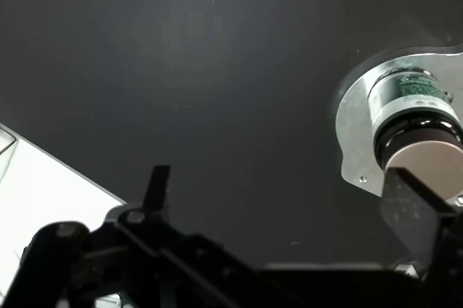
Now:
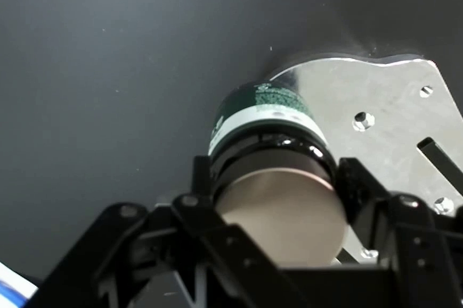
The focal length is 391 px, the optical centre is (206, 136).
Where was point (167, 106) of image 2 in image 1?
[278, 105]
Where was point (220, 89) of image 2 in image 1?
[319, 87]
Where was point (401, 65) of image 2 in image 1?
out of view
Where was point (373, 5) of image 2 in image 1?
[442, 6]
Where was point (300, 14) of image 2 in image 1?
[379, 22]
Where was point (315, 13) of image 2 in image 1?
[392, 20]
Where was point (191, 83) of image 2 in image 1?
[296, 85]
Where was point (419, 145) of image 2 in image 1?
out of view
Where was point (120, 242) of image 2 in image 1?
on the gripper
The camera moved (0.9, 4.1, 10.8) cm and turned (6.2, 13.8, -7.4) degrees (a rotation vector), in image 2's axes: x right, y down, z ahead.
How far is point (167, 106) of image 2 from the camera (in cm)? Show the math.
Same point in image 1: (278, 105)
Lens distortion: small
Without the rotation = (278, 105) rotated by (-6.2, -13.8, 7.4) degrees = (184, 151)
Parallax in y = 151 - 106 = 45 px
Pixels from centre = 151 - 136 = 15 px
Depth = (focal length * move down - pixels from centre * move ahead) / parallax = (391 * 4.1 - 15 * 10.8) / 45 = (1603.1 - 162) / 45 = 1441.1 / 45 = 32.0 cm
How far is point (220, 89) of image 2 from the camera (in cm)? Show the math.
Same point in image 1: (319, 87)
Lens distortion: small
Without the rotation = (319, 87) rotated by (-6.2, -13.8, 7.4) degrees = (224, 139)
Parallax in y = 139 - 89 = 50 px
Pixels from centre = 139 - 136 = 3 px
Depth = (focal length * move down - pixels from centre * move ahead) / parallax = (391 * 4.1 - 3 * 10.8) / 50 = (1603.1 - 32.4) / 50 = 1570.7 / 50 = 31.4 cm
